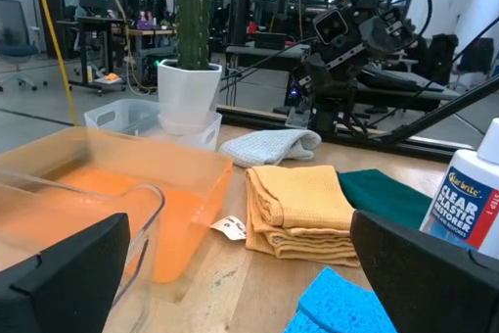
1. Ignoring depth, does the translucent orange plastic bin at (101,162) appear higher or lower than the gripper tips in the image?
Higher
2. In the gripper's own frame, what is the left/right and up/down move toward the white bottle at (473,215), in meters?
Right by 0.189 meters, down by 0.060 meters
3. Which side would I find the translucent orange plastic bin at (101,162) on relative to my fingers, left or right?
Left
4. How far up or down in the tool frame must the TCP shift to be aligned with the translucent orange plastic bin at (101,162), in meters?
Down by 0.104 meters
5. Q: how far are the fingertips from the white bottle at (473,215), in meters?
0.229 meters
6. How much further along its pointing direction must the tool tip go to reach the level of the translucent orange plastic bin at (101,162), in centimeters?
36.2 centimeters
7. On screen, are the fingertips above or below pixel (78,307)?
Above
